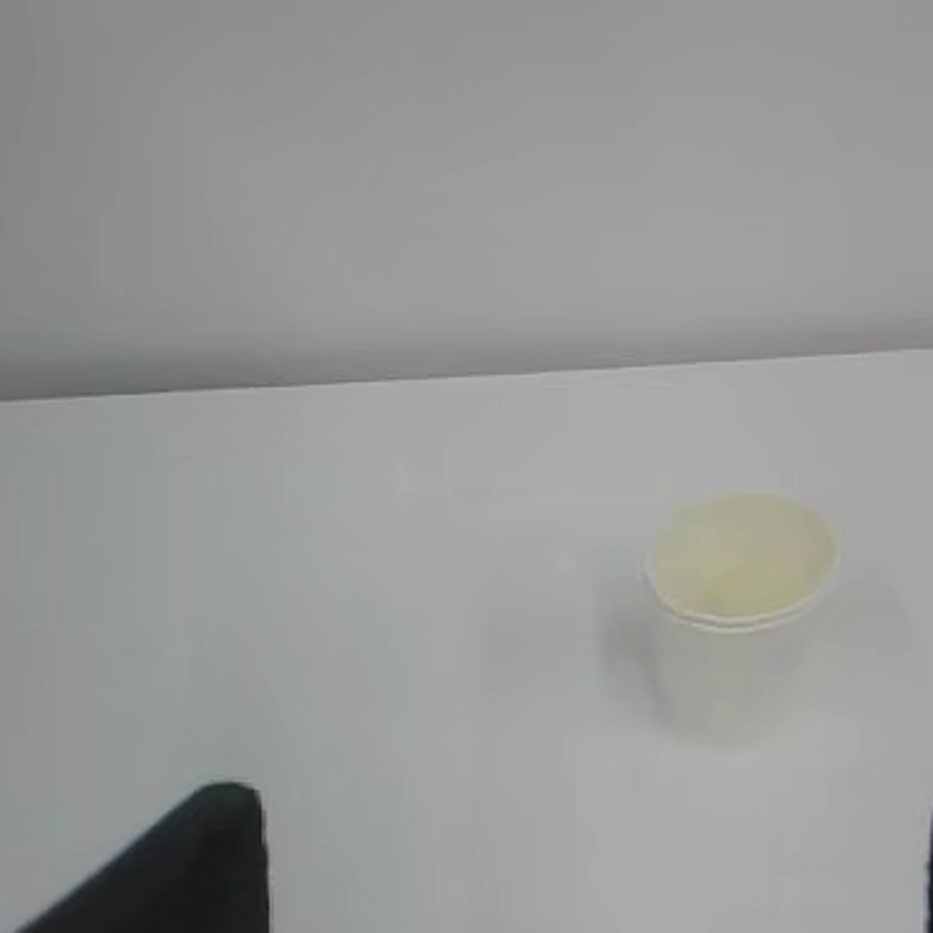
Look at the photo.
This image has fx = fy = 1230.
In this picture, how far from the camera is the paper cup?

497 mm

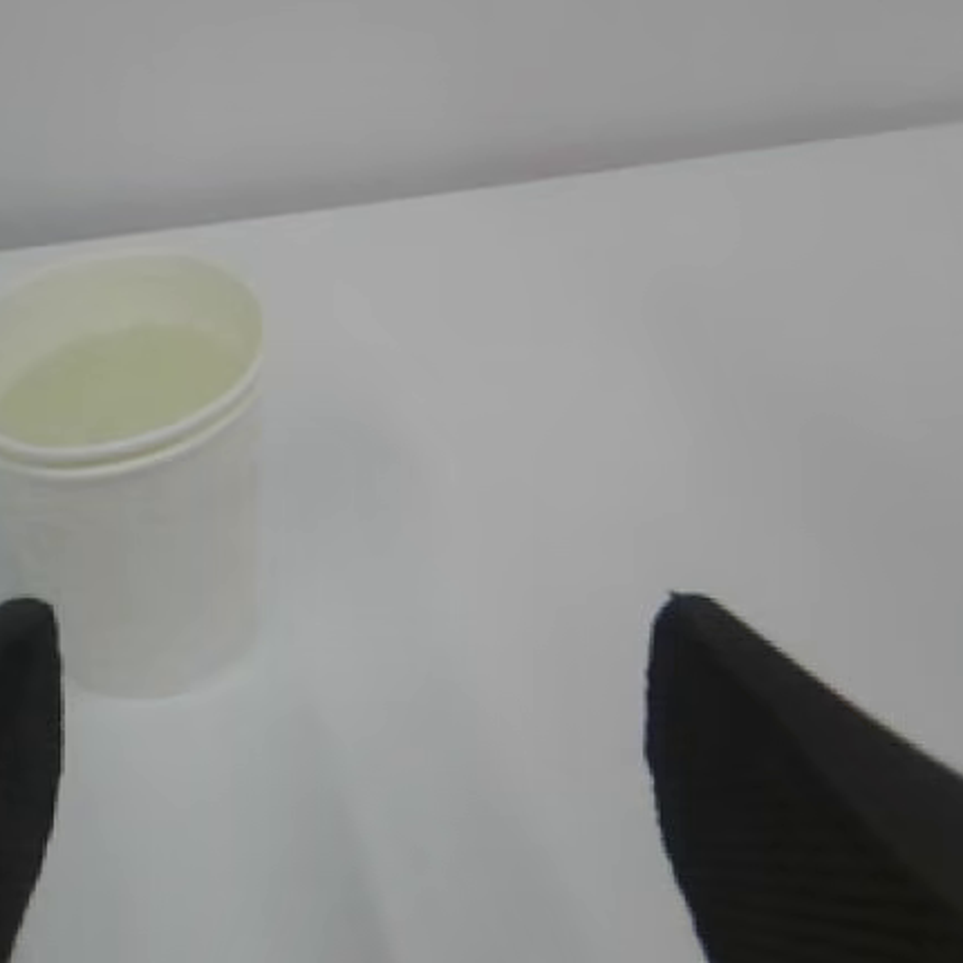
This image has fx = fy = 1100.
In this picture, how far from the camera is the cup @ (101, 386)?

251 mm

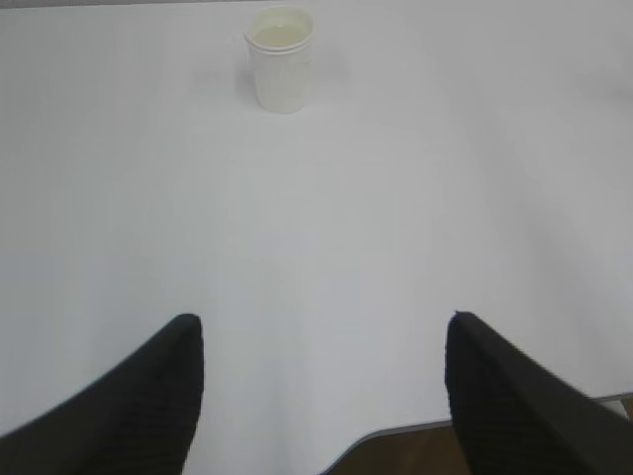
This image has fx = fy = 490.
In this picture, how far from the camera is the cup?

498 mm

